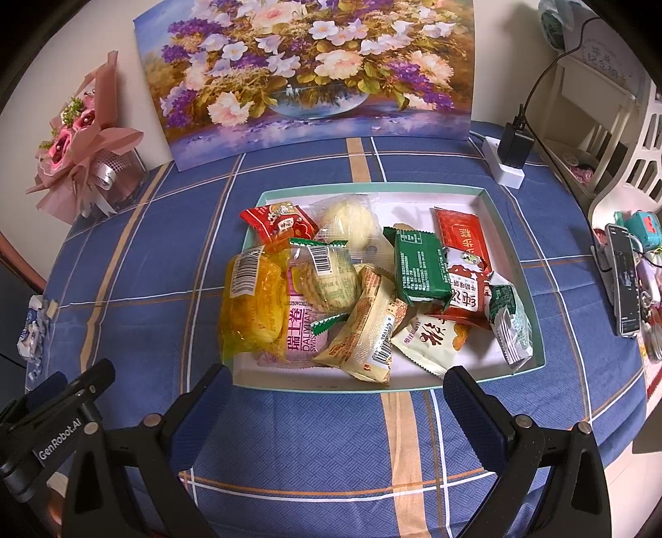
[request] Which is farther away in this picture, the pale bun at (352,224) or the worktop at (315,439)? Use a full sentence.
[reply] Ranking the pale bun at (352,224) and the worktop at (315,439) by depth, the farther comes out as the pale bun.
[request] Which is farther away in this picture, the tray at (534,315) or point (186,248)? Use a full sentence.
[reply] Ranking the tray at (534,315) and point (186,248) by depth, the farther comes out as point (186,248).
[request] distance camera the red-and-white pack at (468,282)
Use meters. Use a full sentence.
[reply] The z-distance from the camera to the red-and-white pack at (468,282) is 0.199 meters.
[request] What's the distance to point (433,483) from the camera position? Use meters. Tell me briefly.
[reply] Point (433,483) lies at roughly 0.158 meters from the camera.
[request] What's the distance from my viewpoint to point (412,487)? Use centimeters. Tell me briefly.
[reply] Point (412,487) sits 15.9 centimeters from the camera.
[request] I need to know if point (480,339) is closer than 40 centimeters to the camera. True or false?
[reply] True.
